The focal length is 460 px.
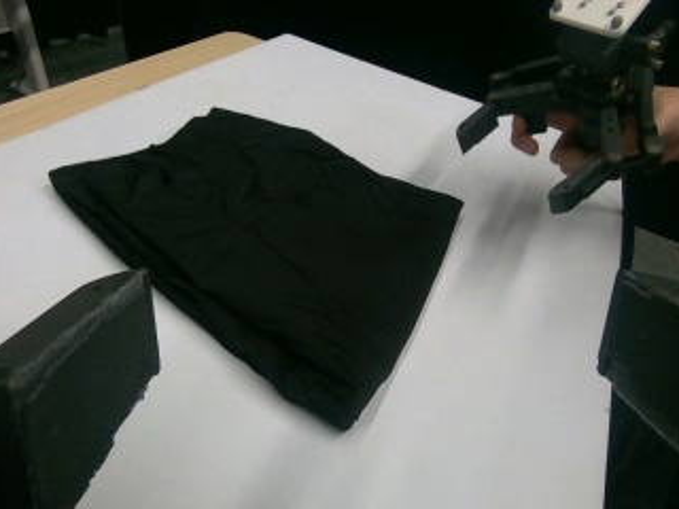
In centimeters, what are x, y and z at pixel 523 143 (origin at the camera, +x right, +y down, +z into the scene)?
(15.3, -9.3, 38.3)

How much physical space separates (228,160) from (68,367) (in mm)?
355

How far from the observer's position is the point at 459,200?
40.4 centimetres

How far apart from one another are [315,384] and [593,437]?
16.8cm

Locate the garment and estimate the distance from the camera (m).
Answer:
[259, 232], 0.335 m

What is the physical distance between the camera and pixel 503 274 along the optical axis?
36.8 cm

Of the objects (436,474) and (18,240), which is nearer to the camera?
(436,474)

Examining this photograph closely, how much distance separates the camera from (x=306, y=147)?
422mm

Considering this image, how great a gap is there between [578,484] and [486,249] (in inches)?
7.48

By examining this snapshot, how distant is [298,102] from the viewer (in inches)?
21.19

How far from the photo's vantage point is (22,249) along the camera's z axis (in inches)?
12.18

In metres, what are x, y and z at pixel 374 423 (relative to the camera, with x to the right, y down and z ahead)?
(0.020, 0.095, 0.258)

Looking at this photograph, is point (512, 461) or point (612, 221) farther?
point (612, 221)

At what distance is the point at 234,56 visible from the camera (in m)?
0.612

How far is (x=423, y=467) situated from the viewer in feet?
0.797

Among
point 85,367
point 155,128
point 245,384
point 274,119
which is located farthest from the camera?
point 274,119

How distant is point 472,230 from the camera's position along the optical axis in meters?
0.405

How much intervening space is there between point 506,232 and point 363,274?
162mm
